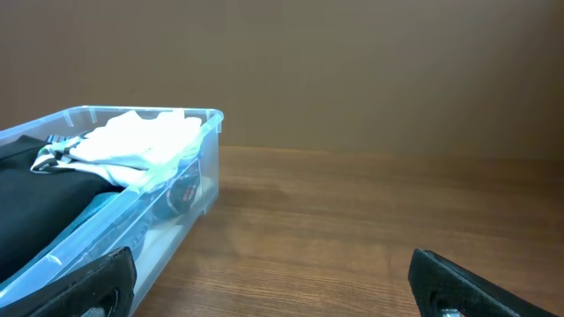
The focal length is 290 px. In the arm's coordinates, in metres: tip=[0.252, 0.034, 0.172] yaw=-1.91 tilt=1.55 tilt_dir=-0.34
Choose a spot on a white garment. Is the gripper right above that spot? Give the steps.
White garment: pixel (137, 144)
Spot straight below the gripper: below the image
Offset right in the image ≈ -0.162 m
Offset up in the image ≈ 0.221 m
Image right, in the arm's axes = (cos(yaw), sin(yaw)) = (cos(-1.91), sin(-1.91)) = (-0.333, -0.943)
Image up, in the arm's axes = (-sin(yaw), cos(yaw)) = (0.943, -0.333)
Move = offset right * image right + offset up * image up = -0.162 * (-0.333, -0.943) + 0.221 * (0.943, -0.333) = (0.262, 0.079) m
New position = tip + move = (0.252, 0.034) + (0.262, 0.079) = (0.514, 0.113) m
Length of the move = sqrt(0.262^2 + 0.079^2) = 0.274 m
Lined up (within 0.02 m)? 0.274 >= 0.02, so no
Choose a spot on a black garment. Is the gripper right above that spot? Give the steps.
Black garment: pixel (44, 198)
Spot straight below the gripper: below the image
Offset right in the image ≈ -0.219 m
Offset up in the image ≈ 0.146 m
Image right, in the arm's axes = (cos(yaw), sin(yaw)) = (cos(-1.91), sin(-1.91)) = (-0.333, -0.943)
Image up, in the arm's axes = (-sin(yaw), cos(yaw)) = (0.943, -0.333)
Move = offset right * image right + offset up * image up = -0.219 * (-0.333, -0.943) + 0.146 * (0.943, -0.333) = (0.211, 0.158) m
New position = tip + move = (0.252, 0.034) + (0.211, 0.158) = (0.463, 0.192) m
Length of the move = sqrt(0.211^2 + 0.158^2) = 0.264 m
Lined up (within 0.02 m)? 0.264 >= 0.02, so no
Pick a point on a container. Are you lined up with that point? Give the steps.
Container: pixel (145, 220)
Spot straight below the gripper: below the image
Offset right in the image ≈ -0.138 m
Offset up in the image ≈ 0.160 m
Image right, in the arm's axes = (cos(yaw), sin(yaw)) = (cos(-1.91), sin(-1.91)) = (-0.333, -0.943)
Image up, in the arm's axes = (-sin(yaw), cos(yaw)) = (0.943, -0.333)
Move = offset right * image right + offset up * image up = -0.138 * (-0.333, -0.943) + 0.160 * (0.943, -0.333) = (0.197, 0.077) m
New position = tip + move = (0.252, 0.034) + (0.197, 0.077) = (0.449, 0.111) m
Length of the move = sqrt(0.197^2 + 0.077^2) = 0.212 m
Lined up (within 0.02 m)? 0.212 >= 0.02, so no
